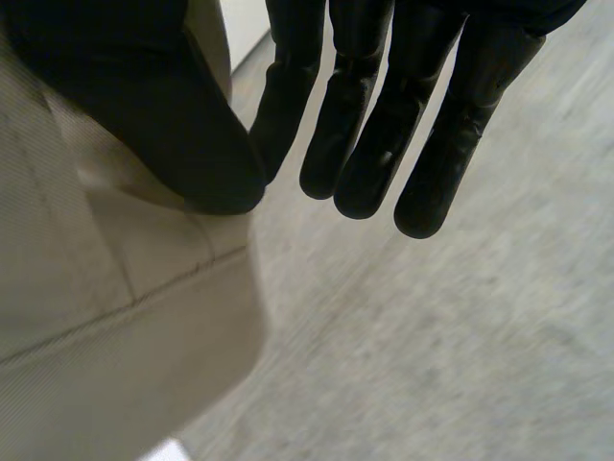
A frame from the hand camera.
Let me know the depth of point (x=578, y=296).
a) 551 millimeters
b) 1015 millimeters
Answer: a
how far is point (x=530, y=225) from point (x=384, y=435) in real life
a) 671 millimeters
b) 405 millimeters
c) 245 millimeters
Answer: b
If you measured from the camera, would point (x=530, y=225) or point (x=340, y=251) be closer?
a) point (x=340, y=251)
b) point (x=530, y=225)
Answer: b
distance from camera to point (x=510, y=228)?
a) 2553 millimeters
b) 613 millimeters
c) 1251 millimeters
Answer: b
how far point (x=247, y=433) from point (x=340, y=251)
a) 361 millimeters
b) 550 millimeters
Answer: a
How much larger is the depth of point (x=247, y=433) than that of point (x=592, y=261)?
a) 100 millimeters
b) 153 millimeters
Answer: a
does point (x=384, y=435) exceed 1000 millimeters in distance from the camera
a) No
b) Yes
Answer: a
